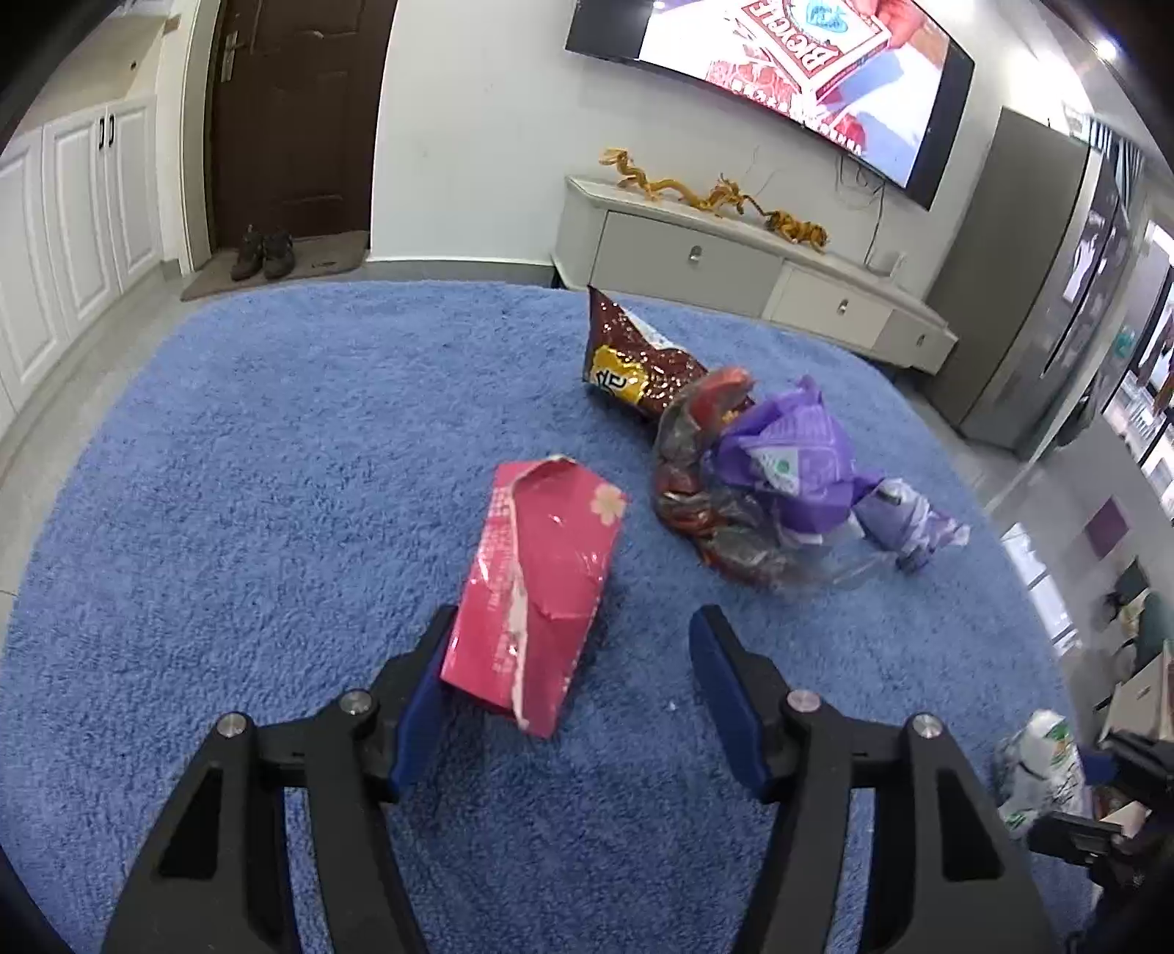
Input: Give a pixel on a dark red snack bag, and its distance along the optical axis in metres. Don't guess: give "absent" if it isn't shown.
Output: <638, 360>, 0.182 metres
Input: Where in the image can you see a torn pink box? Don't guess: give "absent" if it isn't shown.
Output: <535, 587>
